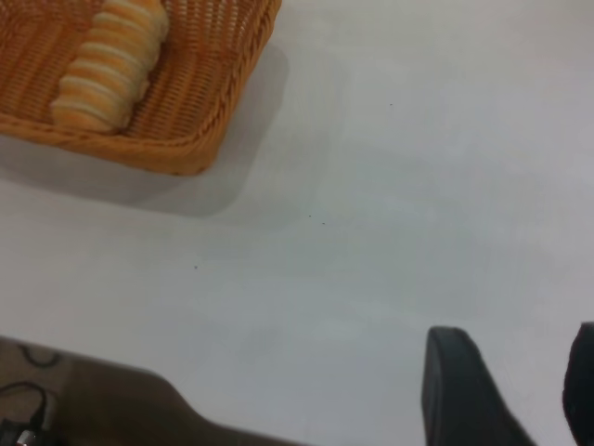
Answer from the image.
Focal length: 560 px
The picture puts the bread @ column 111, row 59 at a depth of 46.8 cm.
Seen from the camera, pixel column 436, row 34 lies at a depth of 56.2 cm.
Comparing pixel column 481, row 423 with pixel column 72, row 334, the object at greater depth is pixel column 72, row 334.
